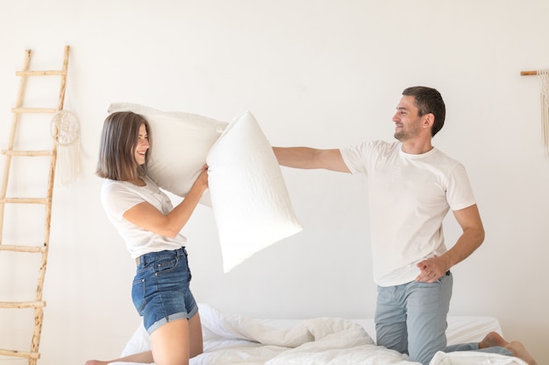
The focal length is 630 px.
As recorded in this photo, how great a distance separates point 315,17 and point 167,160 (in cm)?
147

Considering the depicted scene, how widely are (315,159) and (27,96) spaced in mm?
2039

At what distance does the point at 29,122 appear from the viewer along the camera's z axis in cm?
405

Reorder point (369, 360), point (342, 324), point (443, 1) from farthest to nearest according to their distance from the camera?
point (443, 1) > point (342, 324) > point (369, 360)

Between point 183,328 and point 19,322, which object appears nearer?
point 183,328

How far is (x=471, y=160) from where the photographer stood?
11.9ft

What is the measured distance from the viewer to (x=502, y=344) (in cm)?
294

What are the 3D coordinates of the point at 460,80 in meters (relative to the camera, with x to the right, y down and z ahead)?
(1.07, -0.59, 3.62)

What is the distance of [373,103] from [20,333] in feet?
8.83

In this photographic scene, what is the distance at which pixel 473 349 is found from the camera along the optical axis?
287 centimetres

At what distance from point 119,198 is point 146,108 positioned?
0.43 metres

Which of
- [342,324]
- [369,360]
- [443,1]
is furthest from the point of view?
[443,1]

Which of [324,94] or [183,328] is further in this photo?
[324,94]

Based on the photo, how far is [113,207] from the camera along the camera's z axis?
8.49 feet

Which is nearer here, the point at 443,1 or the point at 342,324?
the point at 342,324

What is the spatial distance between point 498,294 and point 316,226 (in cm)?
113

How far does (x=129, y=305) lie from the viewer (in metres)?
4.01

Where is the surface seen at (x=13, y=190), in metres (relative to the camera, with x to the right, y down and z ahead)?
(-1.68, 0.05, 4.05)

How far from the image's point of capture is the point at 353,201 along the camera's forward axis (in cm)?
377

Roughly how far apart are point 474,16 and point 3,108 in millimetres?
2977

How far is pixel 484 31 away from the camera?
3.59 metres

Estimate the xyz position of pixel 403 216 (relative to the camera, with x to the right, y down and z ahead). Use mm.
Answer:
(582, 154, 2836)

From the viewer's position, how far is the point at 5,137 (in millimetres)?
4070
